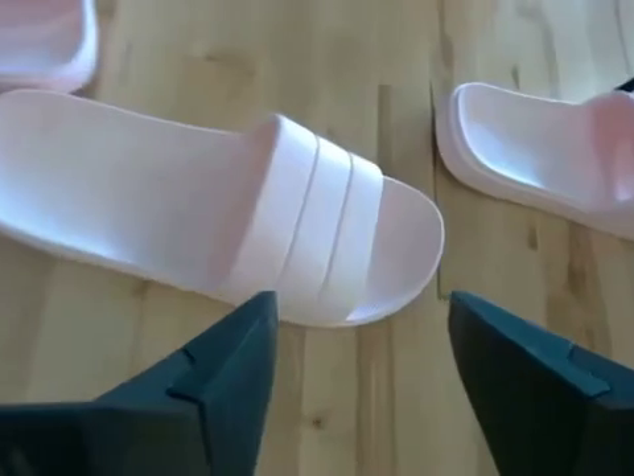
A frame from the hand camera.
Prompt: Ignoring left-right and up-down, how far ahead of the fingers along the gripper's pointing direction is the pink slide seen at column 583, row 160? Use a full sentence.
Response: The axial distance from the jaws to the pink slide seen at column 583, row 160 is 23.2cm.

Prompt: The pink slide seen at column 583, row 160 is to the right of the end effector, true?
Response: yes

